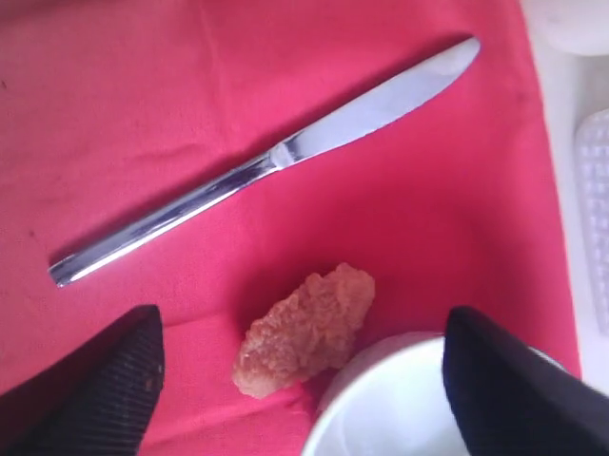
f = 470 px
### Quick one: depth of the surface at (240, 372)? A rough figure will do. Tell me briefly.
Estimated at 8 in.

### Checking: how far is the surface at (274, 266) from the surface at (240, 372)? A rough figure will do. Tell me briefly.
About 2 in apart.

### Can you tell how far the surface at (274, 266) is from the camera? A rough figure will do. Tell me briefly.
8 in, roughly.

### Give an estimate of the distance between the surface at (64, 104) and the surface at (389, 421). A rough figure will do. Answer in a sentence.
I get 8 in.

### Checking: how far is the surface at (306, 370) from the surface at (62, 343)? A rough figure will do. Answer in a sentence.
My estimate is 4 in.

